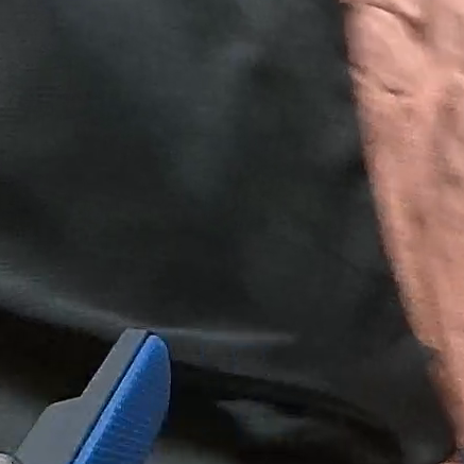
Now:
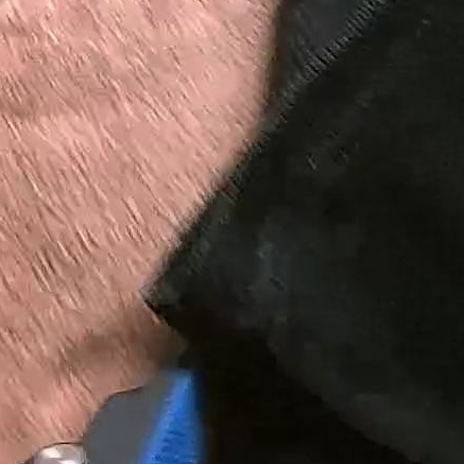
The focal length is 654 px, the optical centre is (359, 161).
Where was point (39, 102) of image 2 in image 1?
out of view
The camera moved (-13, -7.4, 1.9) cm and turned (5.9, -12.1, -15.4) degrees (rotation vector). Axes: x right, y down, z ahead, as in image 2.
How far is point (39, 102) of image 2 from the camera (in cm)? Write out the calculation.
Match in image 1: out of view, so can't triangulate
Depth by eye ≈ 10.5 cm
